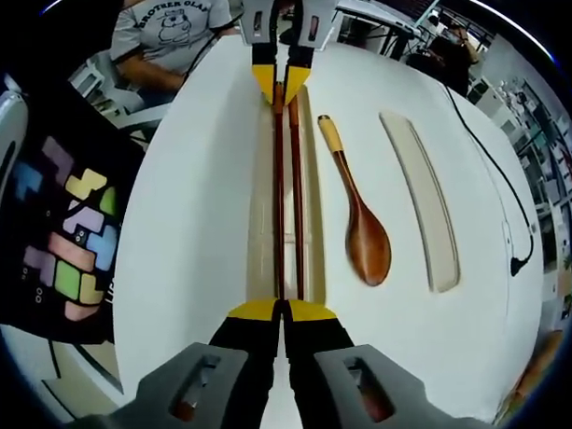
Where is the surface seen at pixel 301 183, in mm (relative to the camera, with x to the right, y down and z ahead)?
(14, -27, 169)

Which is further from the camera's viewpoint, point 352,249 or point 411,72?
point 411,72

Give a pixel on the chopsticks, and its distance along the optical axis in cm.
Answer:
(279, 192), 16.0 cm

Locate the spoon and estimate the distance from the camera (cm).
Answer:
[358, 220], 15.6 cm

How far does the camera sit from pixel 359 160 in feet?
0.615

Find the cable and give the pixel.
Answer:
[502, 173]

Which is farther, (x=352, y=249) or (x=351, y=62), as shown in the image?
(x=351, y=62)

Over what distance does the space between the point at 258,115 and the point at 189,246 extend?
153 millimetres

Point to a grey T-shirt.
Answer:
[178,29]

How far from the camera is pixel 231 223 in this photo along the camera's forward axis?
151 millimetres

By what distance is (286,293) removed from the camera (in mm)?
135

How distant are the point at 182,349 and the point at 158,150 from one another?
19.2 cm

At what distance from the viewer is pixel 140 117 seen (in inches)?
11.79

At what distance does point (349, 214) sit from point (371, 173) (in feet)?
0.182

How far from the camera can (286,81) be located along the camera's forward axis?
158 millimetres

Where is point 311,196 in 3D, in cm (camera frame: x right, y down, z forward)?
(2.1, -1.6, 16.6)

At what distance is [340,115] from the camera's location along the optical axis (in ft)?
0.689

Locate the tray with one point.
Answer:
[258,211]

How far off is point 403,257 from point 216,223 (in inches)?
6.61

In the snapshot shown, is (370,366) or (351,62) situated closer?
(370,366)

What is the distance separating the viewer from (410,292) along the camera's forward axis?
0.144 m

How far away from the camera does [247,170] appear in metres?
0.169
